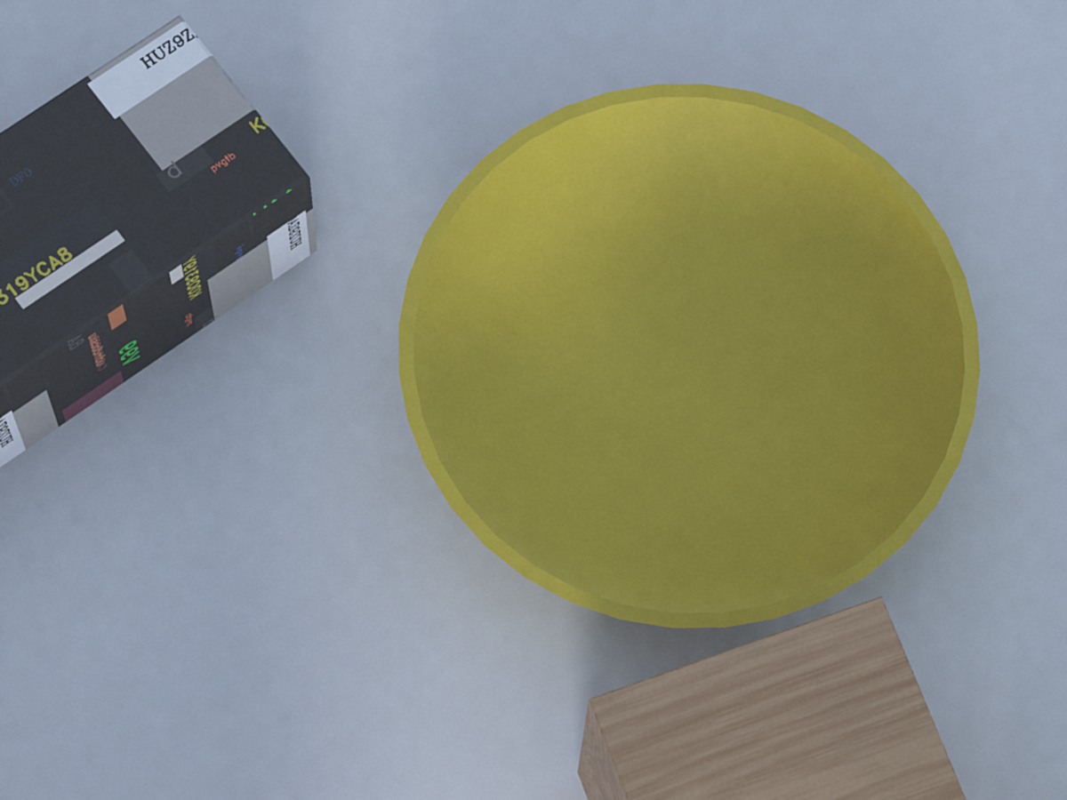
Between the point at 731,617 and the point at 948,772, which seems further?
the point at 731,617

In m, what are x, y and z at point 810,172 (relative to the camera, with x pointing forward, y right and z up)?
(0.678, 0.056, 0.046)

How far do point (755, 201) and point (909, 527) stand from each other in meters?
0.08

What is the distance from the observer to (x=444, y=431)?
0.66 m

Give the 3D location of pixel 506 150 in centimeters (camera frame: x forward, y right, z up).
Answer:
(66.9, -0.5, 5.0)

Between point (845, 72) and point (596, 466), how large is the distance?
0.10 m

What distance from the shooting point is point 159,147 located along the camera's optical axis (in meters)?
0.65

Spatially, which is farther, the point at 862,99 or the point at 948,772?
the point at 862,99

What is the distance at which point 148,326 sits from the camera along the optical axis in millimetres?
660

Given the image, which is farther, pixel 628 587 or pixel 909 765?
pixel 628 587

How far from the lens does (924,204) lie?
0.67 metres

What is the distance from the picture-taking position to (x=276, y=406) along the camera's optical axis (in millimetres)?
676

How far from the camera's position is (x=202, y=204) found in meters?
0.65

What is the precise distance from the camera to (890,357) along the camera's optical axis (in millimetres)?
672

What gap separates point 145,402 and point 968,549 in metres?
0.17

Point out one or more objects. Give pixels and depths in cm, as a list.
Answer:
- bowl (688, 356): 67.7 cm

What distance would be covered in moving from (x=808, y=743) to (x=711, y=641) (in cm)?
6.8

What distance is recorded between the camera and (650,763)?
1.950 feet
